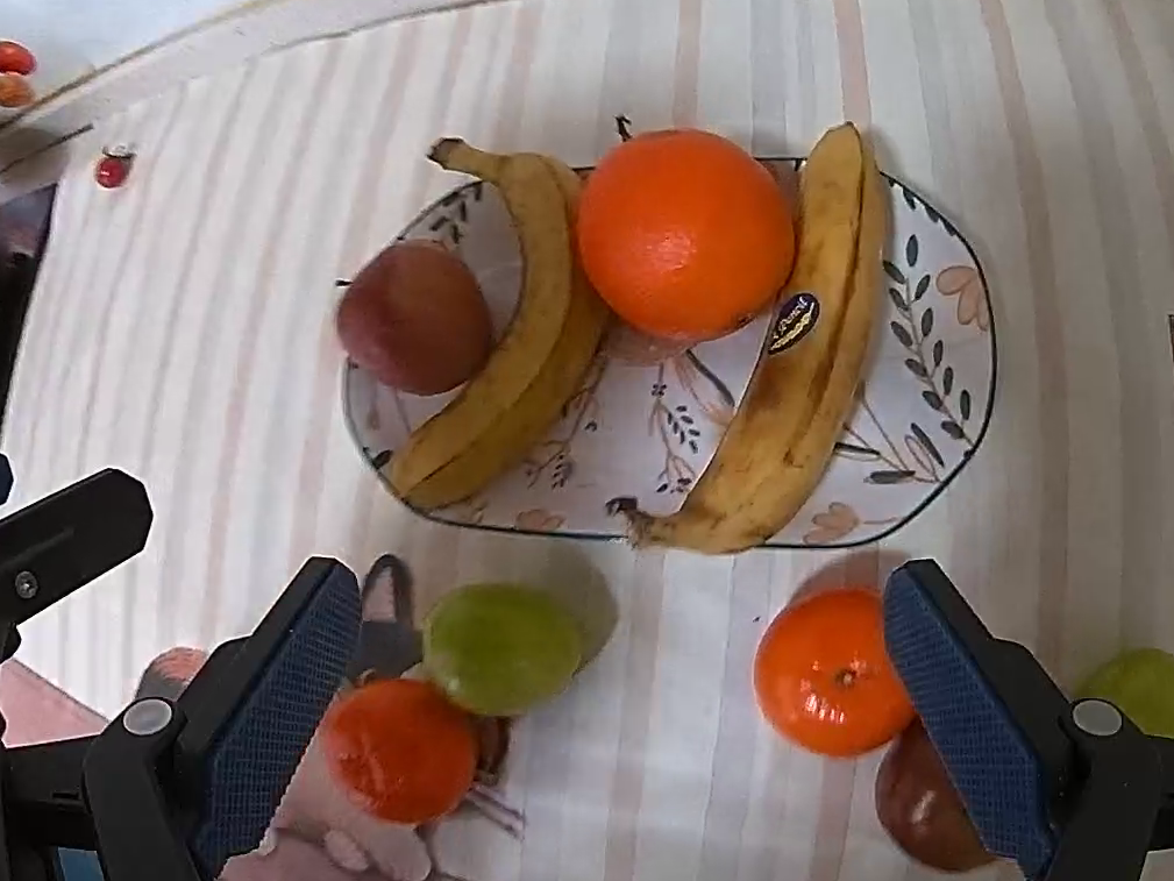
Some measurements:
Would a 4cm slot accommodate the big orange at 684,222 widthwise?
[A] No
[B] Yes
[A]
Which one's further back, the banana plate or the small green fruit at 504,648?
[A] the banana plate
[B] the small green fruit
[A]
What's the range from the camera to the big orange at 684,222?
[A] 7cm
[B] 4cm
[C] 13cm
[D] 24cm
[D]
